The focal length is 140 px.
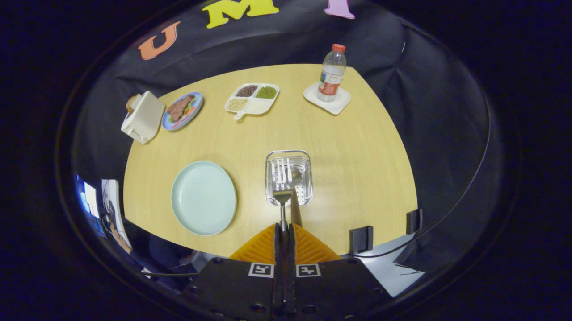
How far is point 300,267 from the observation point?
0.062 metres

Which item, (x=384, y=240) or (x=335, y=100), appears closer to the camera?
(x=384, y=240)

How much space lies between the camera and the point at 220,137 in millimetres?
380

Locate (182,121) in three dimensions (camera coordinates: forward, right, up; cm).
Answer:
(37.5, -37.7, 16.9)

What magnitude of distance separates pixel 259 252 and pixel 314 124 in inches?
14.63

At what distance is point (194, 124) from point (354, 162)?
520 millimetres

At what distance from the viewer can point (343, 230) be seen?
0.906 ft

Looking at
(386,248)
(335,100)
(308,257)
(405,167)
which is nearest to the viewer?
(308,257)

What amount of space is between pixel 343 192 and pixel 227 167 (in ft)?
0.962

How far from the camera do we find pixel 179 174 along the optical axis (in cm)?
30.4

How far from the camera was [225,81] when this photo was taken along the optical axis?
0.481 m

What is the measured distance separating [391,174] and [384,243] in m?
0.221

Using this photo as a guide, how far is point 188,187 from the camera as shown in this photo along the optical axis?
0.314m

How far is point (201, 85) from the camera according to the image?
493mm

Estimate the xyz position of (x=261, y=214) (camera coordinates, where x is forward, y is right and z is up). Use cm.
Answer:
(30.3, -6.5, -13.3)

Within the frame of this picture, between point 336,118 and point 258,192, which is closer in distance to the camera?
point 258,192

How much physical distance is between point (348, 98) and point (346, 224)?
0.427 meters

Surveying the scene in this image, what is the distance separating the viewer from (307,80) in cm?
46.3

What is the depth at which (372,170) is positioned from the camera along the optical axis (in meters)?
0.325

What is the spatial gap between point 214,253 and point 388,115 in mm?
723

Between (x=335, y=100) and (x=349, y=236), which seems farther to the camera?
(x=335, y=100)

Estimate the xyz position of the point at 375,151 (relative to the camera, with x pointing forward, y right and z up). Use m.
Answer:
(0.344, 0.233, 0.038)

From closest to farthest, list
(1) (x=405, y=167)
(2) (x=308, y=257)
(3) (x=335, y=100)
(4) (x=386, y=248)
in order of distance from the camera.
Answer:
1. (2) (x=308, y=257)
2. (4) (x=386, y=248)
3. (1) (x=405, y=167)
4. (3) (x=335, y=100)
